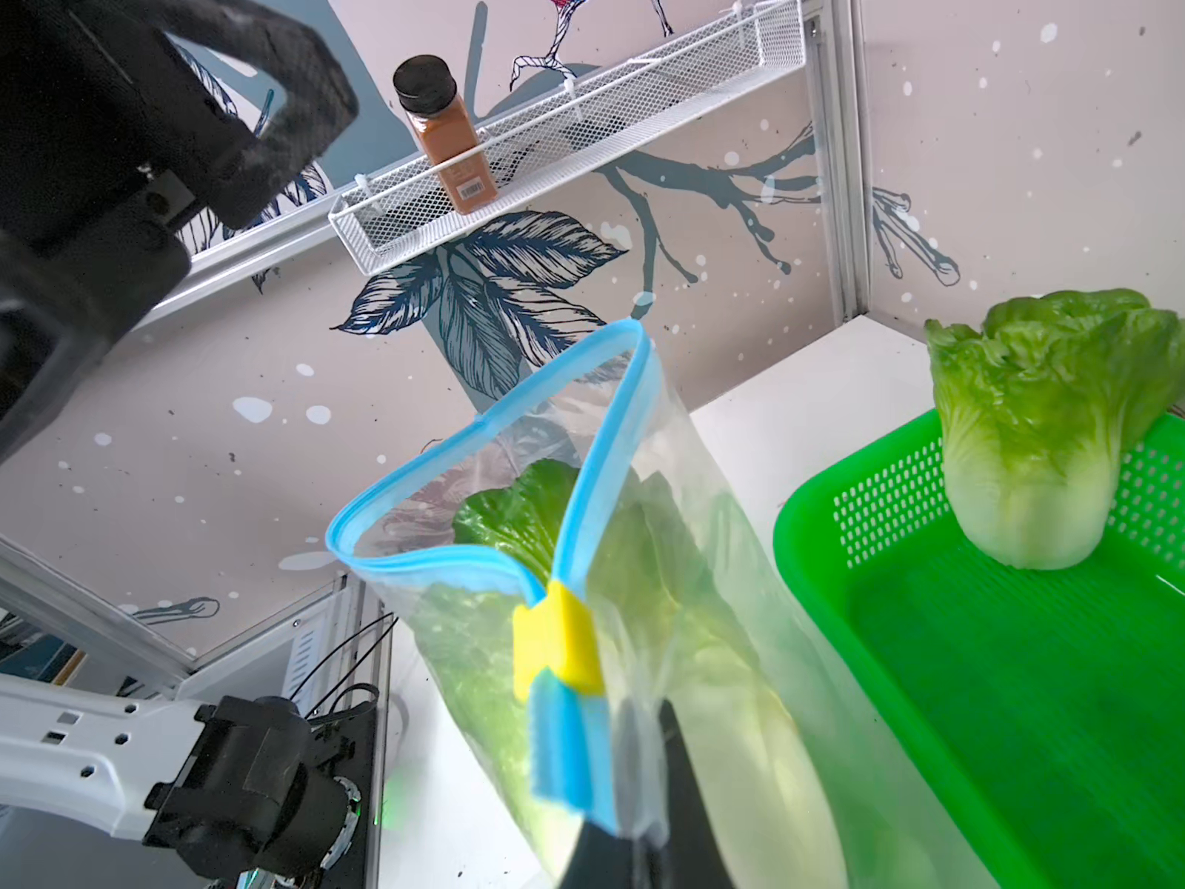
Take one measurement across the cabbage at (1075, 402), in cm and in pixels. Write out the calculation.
Physical size ≈ 16.7 cm
Edge pixels: (1062, 291), (1094, 548)
Apparent size = √((1094 - 1062)² + (548 - 291)²) = 259 px
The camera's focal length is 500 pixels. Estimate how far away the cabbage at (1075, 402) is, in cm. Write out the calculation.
Distance = focal length × physical size / apparent size = 500 × 16.7 / 259 = 32.2 cm
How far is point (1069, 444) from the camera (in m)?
0.31
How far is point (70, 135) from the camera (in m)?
0.12
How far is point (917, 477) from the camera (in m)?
0.40
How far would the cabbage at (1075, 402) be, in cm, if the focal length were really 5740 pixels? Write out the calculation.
Distance = focal length × physical size / apparent size = 5740 × 16.7 / 259 = 370.1 cm
